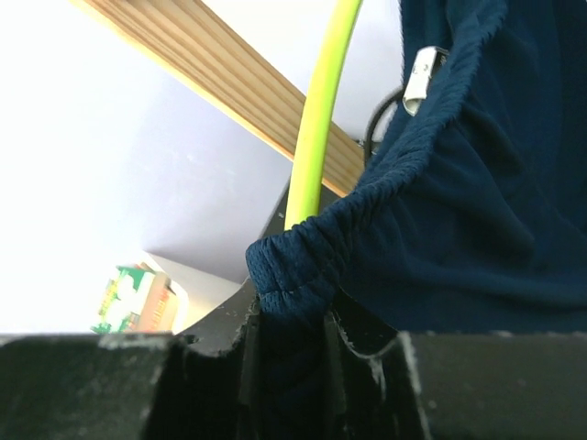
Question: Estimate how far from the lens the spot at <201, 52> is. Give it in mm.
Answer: around 227 millimetres

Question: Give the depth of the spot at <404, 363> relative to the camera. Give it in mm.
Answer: around 33 millimetres

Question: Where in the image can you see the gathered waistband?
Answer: <303, 276>

